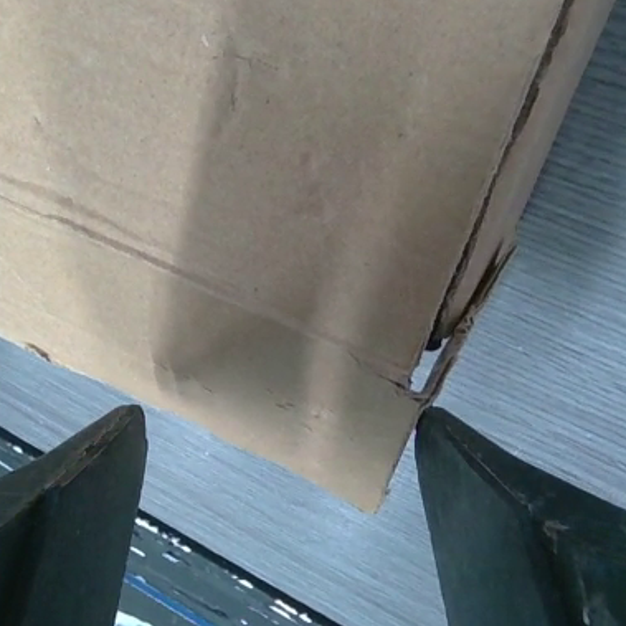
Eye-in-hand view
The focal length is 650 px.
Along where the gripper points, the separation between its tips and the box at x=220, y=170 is 0.7 centimetres.
